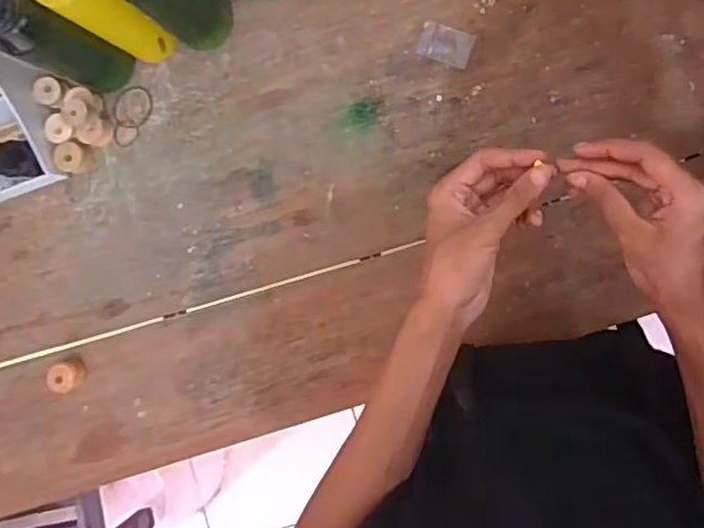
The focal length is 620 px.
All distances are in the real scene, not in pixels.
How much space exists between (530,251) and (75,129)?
52.9 centimetres

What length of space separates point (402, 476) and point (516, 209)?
0.670 feet

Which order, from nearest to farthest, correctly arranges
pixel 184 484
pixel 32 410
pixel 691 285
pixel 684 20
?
pixel 691 285
pixel 684 20
pixel 32 410
pixel 184 484

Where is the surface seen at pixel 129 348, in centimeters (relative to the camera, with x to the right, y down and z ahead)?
(-23.9, 8.8, 73.2)

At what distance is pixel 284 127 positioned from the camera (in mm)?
698

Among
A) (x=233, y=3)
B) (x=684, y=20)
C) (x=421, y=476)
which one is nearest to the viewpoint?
(x=421, y=476)

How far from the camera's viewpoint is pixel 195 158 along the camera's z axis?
28.43 inches

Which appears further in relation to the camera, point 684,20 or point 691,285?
point 684,20

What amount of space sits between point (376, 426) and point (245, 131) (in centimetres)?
39.8

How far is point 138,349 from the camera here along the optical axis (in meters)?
0.730

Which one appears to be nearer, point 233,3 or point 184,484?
point 233,3

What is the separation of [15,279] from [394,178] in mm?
455

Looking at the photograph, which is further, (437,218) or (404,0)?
(404,0)

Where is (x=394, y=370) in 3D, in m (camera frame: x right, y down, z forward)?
(0.032, 0.073, 0.441)

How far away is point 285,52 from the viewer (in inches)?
27.36

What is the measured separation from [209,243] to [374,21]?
0.311 m

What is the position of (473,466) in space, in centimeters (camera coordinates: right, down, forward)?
(8.7, 13.9, 43.5)

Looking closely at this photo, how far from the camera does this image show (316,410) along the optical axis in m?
0.719

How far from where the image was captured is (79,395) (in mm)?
746

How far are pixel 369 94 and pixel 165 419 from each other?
16.53 inches

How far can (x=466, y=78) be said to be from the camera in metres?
0.657

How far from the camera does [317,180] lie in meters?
0.691

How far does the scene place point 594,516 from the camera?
0.374 metres
